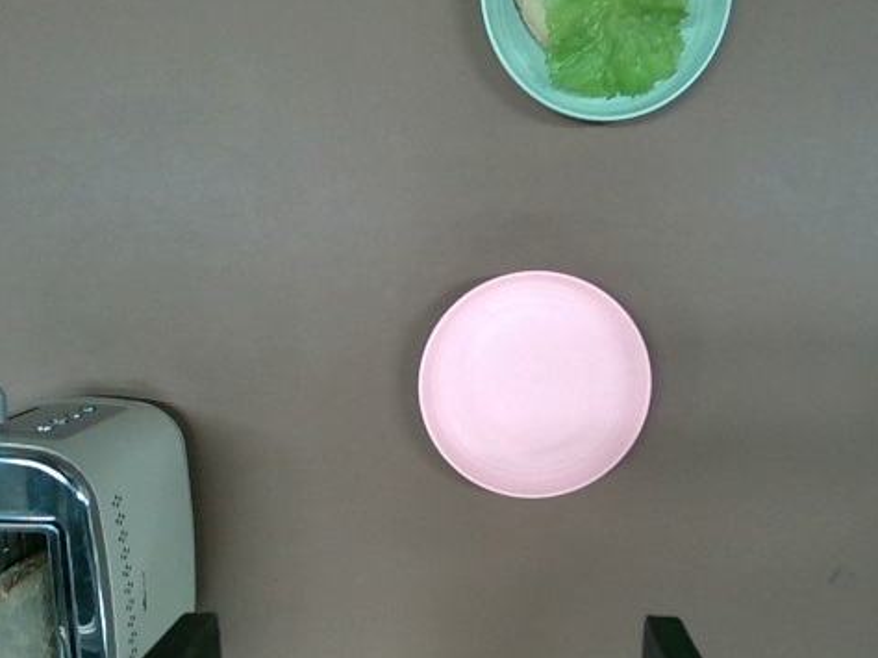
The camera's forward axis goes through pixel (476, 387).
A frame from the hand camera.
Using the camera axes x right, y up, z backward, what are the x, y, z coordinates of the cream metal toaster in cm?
(-26.7, -6.2, -47.2)
